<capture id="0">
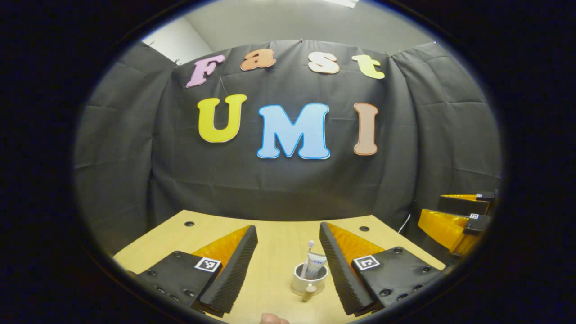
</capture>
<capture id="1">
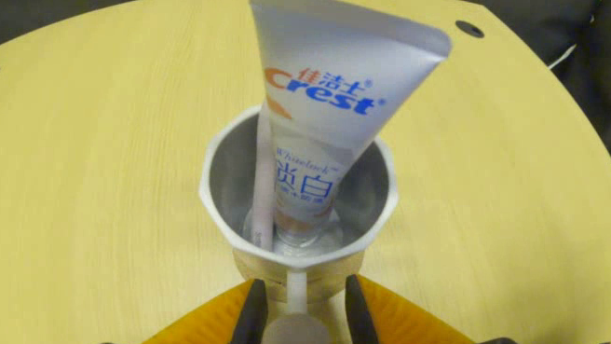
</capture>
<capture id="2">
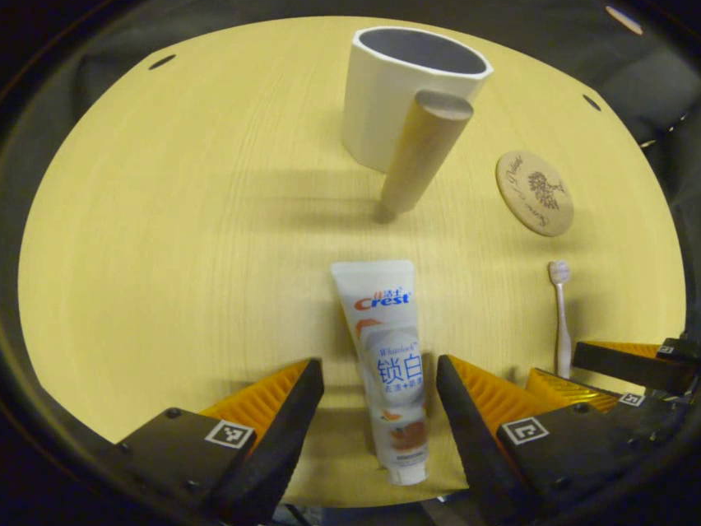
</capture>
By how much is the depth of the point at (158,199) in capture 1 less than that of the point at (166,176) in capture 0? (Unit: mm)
416 mm
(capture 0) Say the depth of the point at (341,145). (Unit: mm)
665 mm
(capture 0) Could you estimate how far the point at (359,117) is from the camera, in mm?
640 mm
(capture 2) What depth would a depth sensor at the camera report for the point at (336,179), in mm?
194 mm
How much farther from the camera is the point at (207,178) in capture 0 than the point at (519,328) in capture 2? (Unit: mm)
506 mm
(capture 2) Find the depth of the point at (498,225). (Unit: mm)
194 mm
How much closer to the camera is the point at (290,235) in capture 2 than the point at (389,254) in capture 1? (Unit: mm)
51 mm
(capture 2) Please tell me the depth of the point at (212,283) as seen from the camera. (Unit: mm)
170 mm
